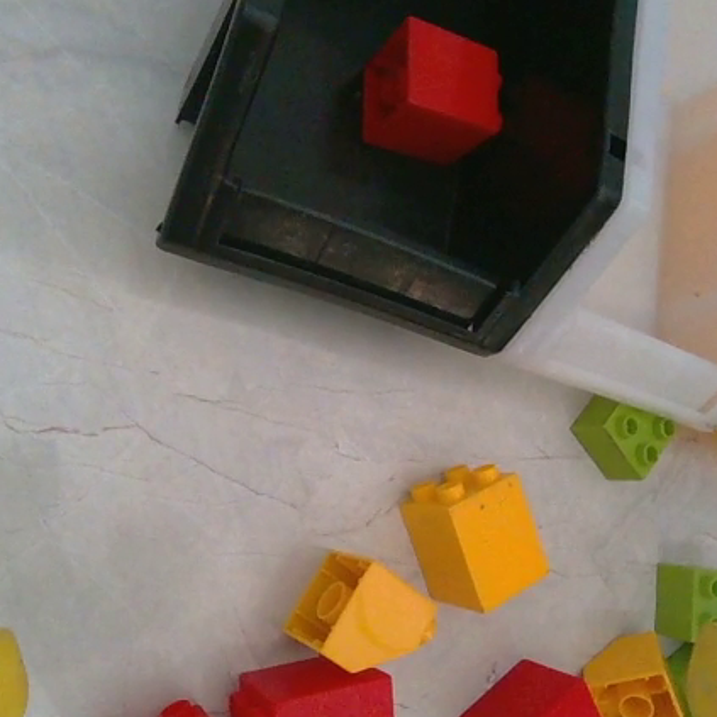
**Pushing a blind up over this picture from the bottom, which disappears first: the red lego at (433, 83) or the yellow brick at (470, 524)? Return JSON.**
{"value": "the yellow brick"}

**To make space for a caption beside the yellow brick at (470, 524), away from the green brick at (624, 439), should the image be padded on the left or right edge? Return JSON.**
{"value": "left"}

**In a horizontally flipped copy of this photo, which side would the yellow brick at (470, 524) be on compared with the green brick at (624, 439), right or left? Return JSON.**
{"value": "right"}

